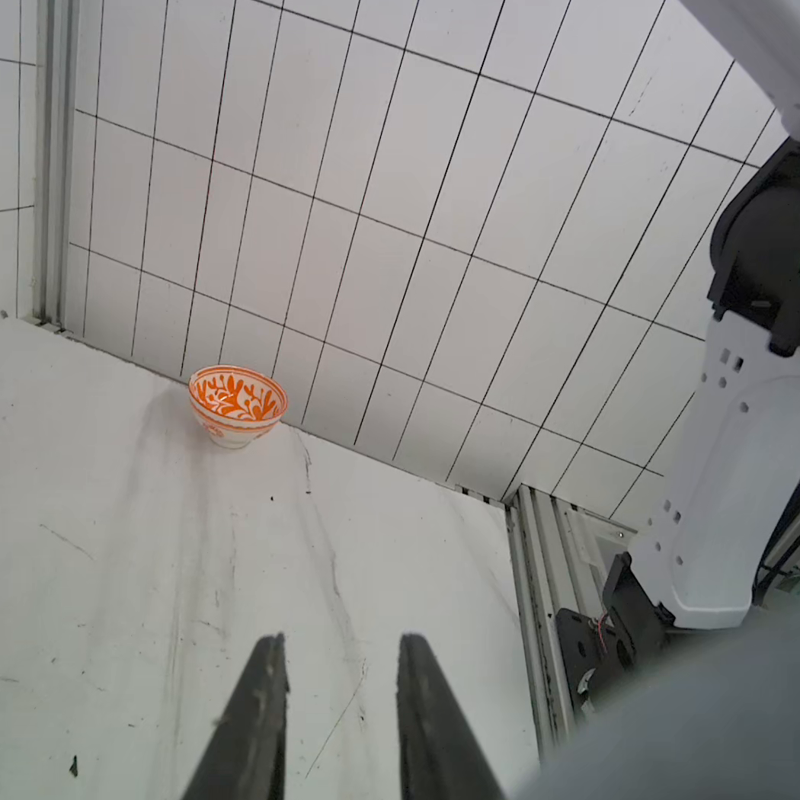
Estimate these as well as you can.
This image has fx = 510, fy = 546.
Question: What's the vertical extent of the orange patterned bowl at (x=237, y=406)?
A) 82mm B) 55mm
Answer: B

